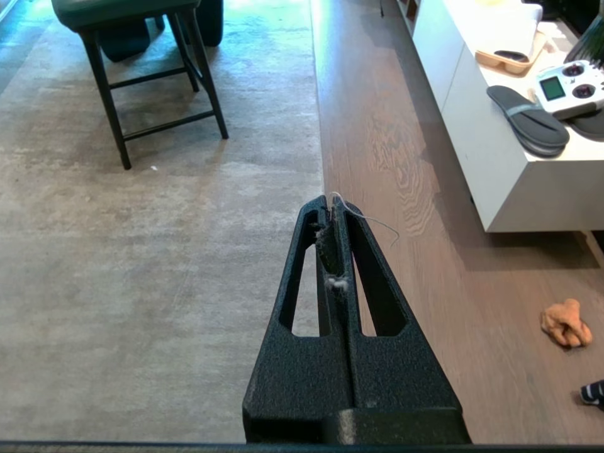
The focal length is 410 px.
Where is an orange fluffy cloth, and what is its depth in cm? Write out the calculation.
Position in the image: (563, 326)
Edges: (555, 304), (573, 347)
Apparent size = √((573 - 555)² + (347 - 304)²) = 47 px
Real size ≈ 12.1 cm
Depth = focal length · real size / apparent size = 410 · 12.1 / 47 = 105.6 cm
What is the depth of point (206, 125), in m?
1.719
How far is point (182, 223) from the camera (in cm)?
141.0
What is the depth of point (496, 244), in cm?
135.6
